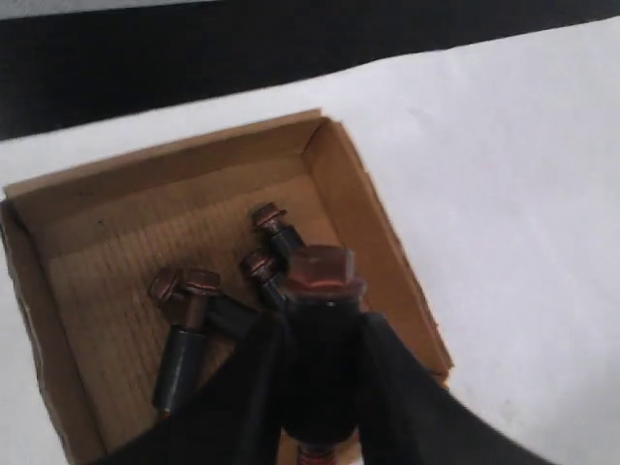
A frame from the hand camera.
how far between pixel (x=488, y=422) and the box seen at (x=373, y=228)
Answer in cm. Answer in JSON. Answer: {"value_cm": 13.6}
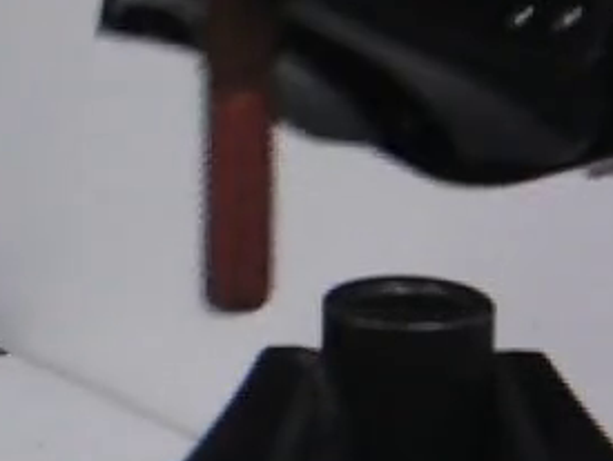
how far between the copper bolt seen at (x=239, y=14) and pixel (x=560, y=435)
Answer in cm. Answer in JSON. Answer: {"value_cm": 6.0}
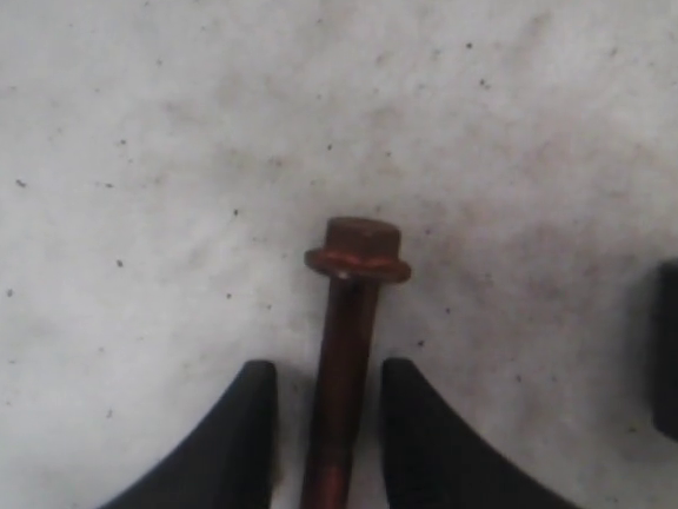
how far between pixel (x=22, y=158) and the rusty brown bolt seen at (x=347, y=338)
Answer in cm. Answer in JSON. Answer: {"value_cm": 7.3}
